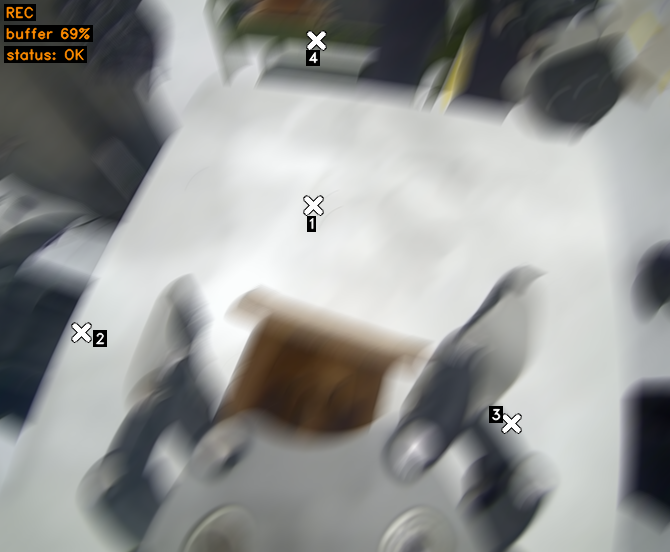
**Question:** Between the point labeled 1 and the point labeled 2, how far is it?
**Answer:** roughly 29.9cm

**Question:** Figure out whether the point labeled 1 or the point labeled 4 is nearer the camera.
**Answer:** The point labeled 1 is closer.

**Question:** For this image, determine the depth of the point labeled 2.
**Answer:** Roughly 26.9cm from the viewpoint.

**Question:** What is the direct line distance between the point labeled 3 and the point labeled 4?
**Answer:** It's about 91.5cm.

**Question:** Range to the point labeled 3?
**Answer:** Somewhere near 24.1cm.

